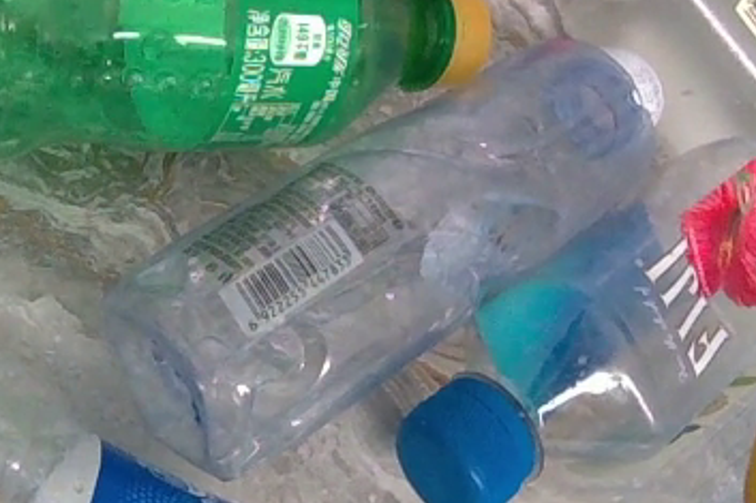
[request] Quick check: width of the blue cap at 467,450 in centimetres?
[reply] 3.3 centimeters
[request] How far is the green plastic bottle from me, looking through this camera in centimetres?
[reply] 15.2 centimeters
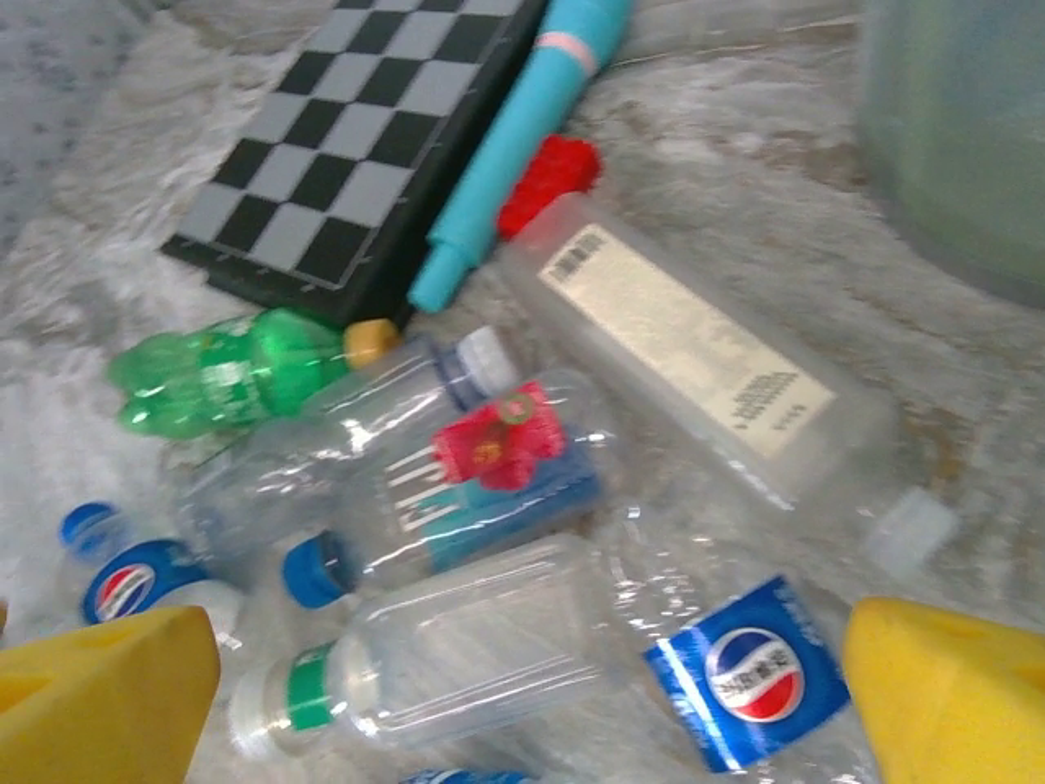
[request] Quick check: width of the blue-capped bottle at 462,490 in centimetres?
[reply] 6.1 centimeters
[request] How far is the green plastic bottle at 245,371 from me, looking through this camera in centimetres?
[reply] 31.7 centimeters
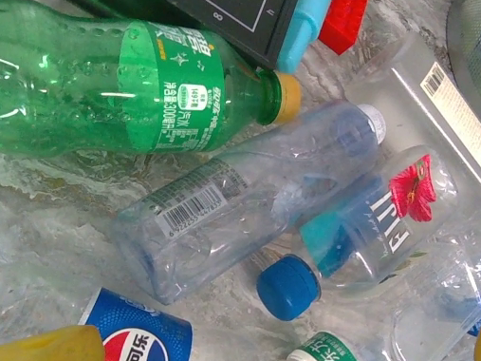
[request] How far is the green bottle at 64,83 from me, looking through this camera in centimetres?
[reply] 13.8 centimeters
